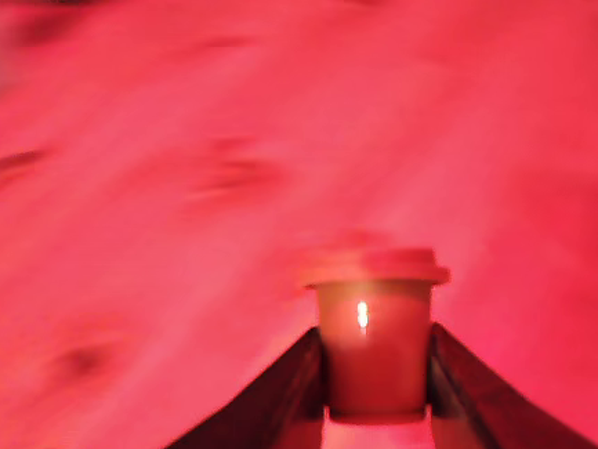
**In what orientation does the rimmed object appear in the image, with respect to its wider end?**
Wider end towards the top

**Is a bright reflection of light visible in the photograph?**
Yes, it is.

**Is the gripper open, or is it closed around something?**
The gripper is closed around a reddish, cup-shaped object.

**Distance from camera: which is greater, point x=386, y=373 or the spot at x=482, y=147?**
spot at x=482, y=147

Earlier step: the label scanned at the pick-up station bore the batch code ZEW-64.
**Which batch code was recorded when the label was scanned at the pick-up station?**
ZEW-64

